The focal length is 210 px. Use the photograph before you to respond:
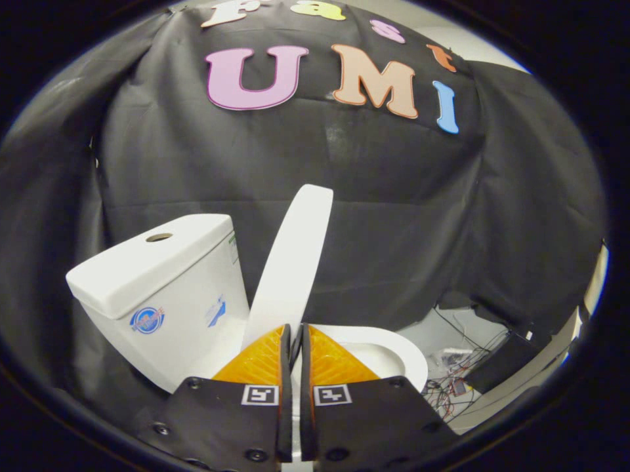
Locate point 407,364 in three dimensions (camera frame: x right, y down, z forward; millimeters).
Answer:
(208, 316, 356)

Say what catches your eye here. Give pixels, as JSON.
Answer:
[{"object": "black box", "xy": [498, 366]}, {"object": "lid", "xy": [294, 262]}]

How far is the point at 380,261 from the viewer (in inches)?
31.44

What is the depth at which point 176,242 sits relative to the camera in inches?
10.30

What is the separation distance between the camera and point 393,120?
598mm

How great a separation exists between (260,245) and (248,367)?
0.595m

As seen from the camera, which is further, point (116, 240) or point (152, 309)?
point (116, 240)

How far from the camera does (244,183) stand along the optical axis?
0.585 metres

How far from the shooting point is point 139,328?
15.8cm

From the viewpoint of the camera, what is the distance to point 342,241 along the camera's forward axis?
73.0 centimetres

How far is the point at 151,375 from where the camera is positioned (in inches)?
6.10

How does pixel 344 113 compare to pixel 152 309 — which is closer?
pixel 152 309

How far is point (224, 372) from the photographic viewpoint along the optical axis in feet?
0.243

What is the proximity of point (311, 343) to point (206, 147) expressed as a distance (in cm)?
62.6

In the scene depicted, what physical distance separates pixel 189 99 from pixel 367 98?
545 mm

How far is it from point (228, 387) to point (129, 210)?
2.303 ft

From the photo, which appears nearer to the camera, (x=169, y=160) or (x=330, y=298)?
(x=169, y=160)

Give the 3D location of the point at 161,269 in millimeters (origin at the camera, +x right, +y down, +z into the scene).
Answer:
(-182, 44, 207)
